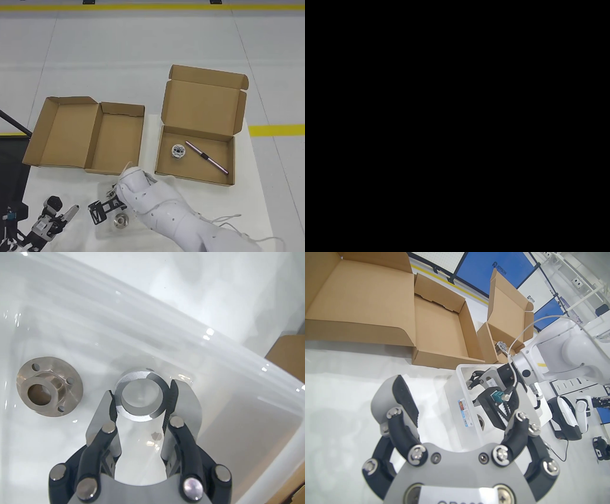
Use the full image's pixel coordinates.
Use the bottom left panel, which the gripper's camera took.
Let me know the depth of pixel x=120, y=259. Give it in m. ~0.111 meters.
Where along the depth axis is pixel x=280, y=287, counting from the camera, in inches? ~5.4 inches.
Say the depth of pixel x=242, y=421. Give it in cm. ~13.5 centimeters.
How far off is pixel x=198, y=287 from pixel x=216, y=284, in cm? ~1.7 centimeters.
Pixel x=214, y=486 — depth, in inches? ~2.3 inches.
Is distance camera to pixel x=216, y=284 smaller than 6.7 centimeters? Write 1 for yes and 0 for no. 0
